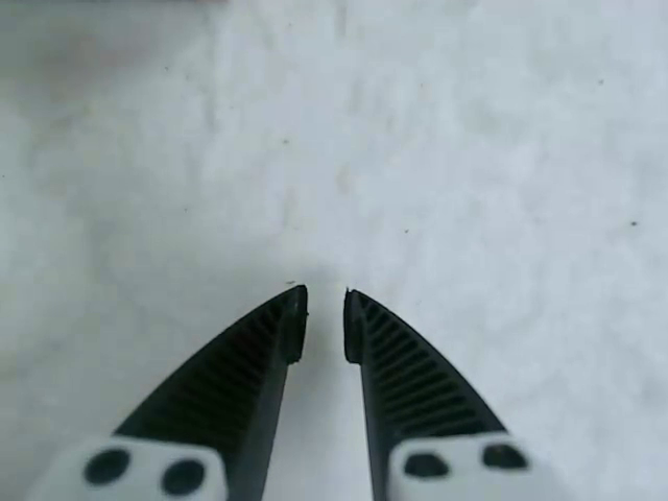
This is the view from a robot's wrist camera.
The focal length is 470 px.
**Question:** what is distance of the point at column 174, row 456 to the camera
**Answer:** 7.4 cm

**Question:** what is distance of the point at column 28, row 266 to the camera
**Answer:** 15.4 cm

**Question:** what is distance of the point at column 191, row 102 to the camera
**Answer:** 16.2 cm

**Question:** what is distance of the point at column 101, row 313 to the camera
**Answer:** 15.4 cm

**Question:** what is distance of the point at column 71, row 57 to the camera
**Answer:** 16.2 cm

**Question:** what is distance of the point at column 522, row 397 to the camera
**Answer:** 15.8 cm

